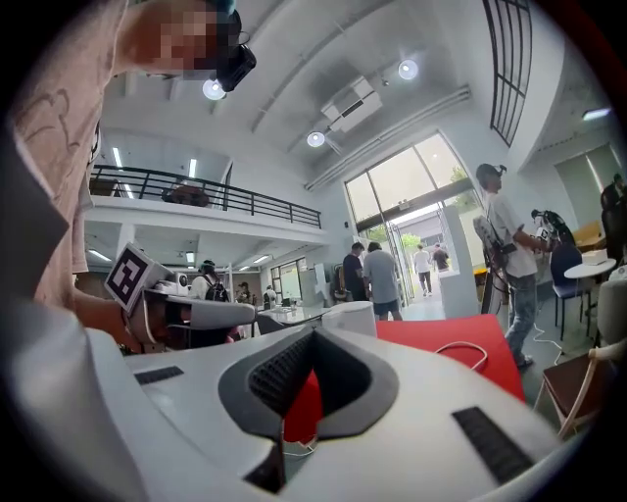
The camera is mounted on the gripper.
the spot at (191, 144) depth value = 93 in
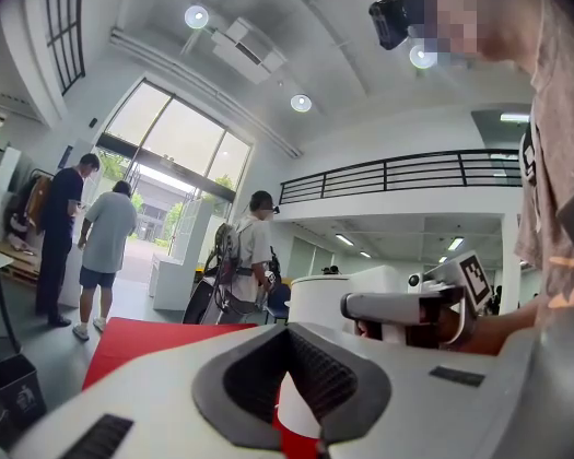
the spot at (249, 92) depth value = 134 in
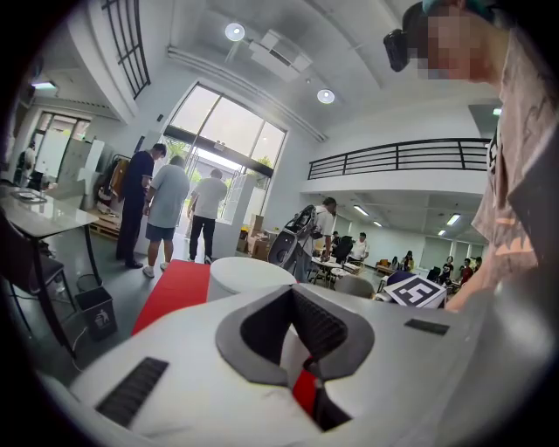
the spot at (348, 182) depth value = 117 in
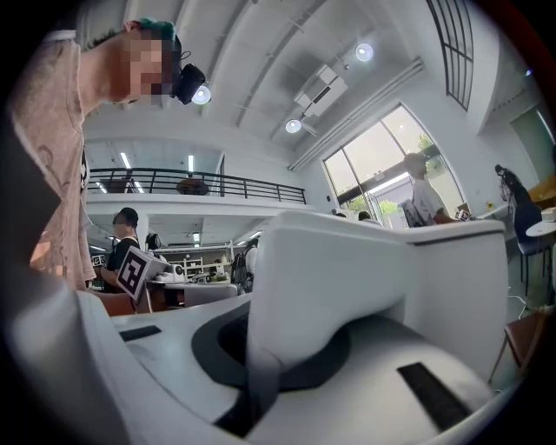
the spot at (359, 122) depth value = 110 in
